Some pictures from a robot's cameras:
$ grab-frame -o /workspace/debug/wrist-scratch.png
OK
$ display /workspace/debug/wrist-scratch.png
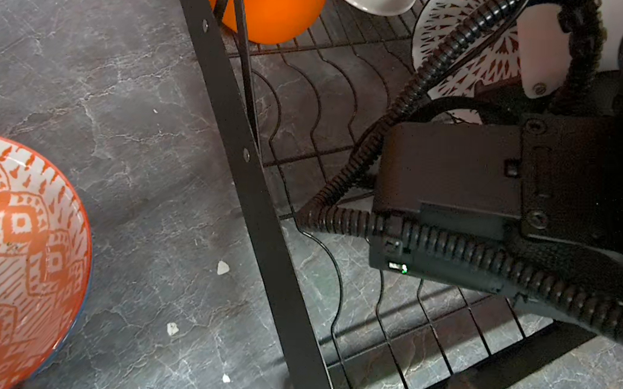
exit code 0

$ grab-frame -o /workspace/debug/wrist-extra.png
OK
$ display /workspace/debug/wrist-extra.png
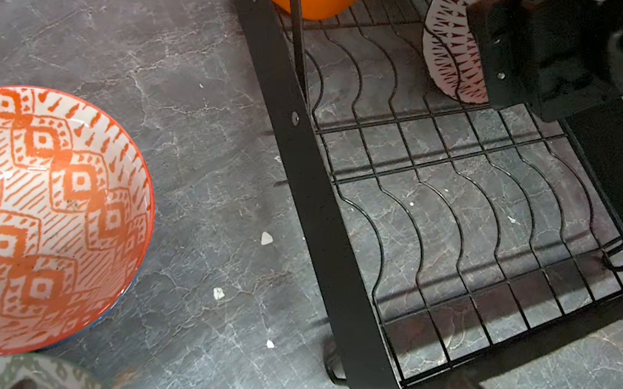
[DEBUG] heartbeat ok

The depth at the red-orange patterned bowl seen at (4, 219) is 195 mm.
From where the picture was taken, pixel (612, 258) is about 398 mm away.
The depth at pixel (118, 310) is 229 mm.
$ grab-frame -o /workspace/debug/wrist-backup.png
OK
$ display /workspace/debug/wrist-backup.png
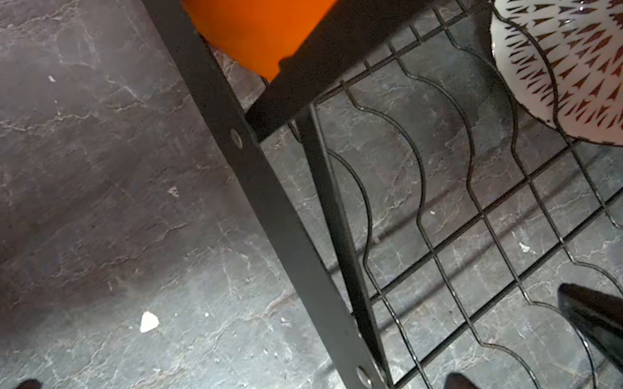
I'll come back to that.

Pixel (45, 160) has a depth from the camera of 177 mm.
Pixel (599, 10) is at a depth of 250 mm.
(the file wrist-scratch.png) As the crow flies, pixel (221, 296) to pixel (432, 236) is 153 mm.
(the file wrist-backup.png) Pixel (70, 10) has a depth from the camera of 186 mm.
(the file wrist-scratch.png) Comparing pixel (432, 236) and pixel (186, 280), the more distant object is pixel (186, 280).
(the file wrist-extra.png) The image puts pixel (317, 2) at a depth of 318 mm.
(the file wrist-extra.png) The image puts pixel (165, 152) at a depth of 273 mm.
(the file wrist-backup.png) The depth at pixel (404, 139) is 245 mm.
